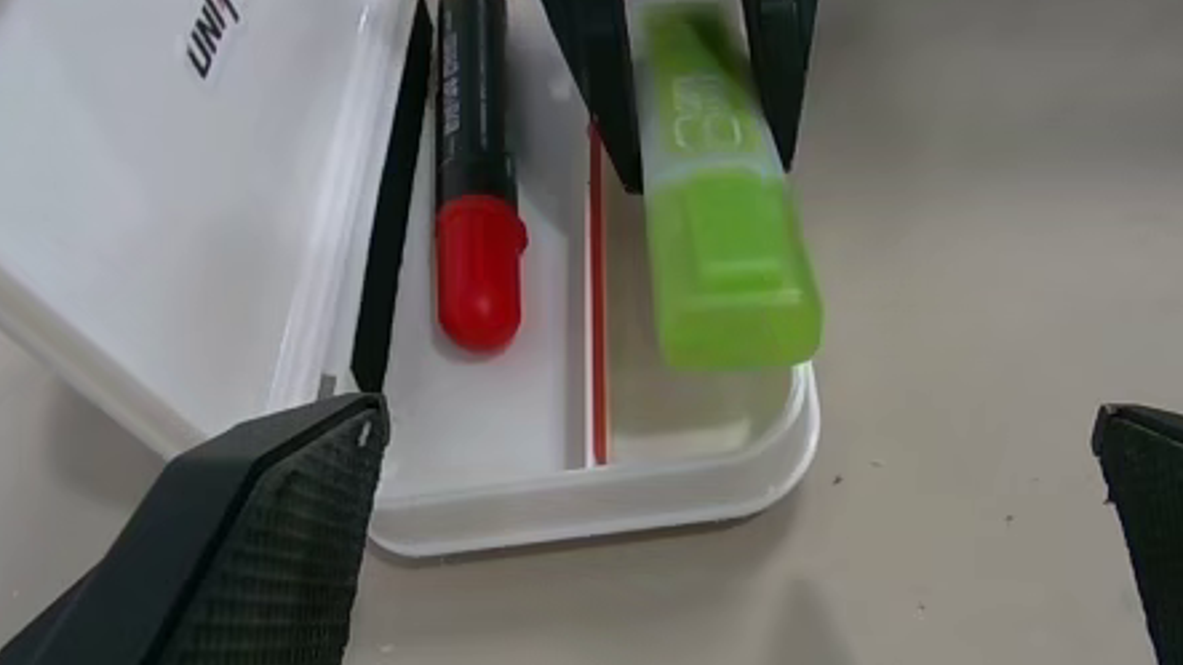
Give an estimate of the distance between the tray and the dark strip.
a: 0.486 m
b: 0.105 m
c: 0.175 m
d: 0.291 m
b
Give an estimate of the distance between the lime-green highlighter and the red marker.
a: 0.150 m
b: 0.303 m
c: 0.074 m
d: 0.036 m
c
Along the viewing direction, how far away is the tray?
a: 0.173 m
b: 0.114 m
a
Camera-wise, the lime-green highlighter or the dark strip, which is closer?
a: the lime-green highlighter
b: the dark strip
a
